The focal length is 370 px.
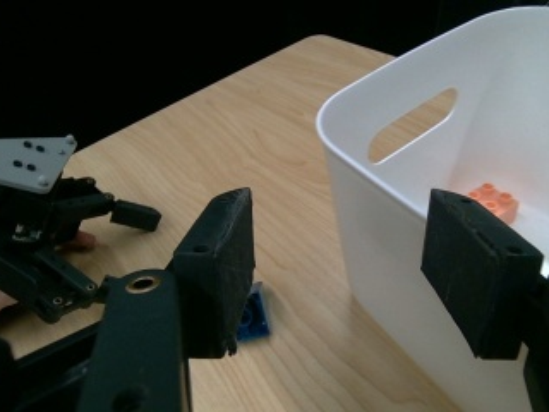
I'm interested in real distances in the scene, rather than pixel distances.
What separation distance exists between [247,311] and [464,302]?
19.1 centimetres

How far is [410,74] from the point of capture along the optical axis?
0.208m

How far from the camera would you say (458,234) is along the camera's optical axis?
0.083 meters

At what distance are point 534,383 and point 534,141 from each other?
0.243 meters

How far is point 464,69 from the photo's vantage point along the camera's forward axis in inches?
9.02

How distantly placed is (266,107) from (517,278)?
44.1 centimetres

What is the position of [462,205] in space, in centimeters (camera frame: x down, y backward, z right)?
(0.0, -8.9, 4.7)

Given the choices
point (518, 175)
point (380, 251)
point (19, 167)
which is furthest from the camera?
point (518, 175)

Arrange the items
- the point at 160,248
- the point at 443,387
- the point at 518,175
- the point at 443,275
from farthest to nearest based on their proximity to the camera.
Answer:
the point at 160,248
the point at 518,175
the point at 443,387
the point at 443,275

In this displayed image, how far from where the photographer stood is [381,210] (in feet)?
0.478

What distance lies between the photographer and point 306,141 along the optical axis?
413 millimetres

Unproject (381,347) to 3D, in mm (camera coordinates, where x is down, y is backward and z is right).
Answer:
(93, -239, 71)

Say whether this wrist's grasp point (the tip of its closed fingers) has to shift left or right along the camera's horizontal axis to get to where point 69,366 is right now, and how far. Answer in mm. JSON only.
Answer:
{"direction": "left", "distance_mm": 56}

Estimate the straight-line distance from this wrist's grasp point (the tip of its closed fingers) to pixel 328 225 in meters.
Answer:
0.212

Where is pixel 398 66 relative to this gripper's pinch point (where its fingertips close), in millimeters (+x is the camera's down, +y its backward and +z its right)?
(-86, -89, 49)

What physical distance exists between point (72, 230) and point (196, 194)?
4.45 inches

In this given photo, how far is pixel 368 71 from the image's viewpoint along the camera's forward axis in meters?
0.494

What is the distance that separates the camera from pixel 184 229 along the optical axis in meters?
0.359

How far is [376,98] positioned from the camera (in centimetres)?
20.2

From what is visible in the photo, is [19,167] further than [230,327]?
Yes

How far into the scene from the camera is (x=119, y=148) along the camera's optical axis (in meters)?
0.485

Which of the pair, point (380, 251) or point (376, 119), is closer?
point (380, 251)

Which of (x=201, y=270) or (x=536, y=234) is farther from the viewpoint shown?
(x=536, y=234)

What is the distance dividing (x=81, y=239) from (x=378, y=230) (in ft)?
0.958

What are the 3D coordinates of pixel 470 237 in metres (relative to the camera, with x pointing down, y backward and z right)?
(0.007, -0.078, 0.043)

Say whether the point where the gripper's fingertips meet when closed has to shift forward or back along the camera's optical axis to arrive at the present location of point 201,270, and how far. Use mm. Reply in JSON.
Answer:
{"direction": "back", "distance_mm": 35}

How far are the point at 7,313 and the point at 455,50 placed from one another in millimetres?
399
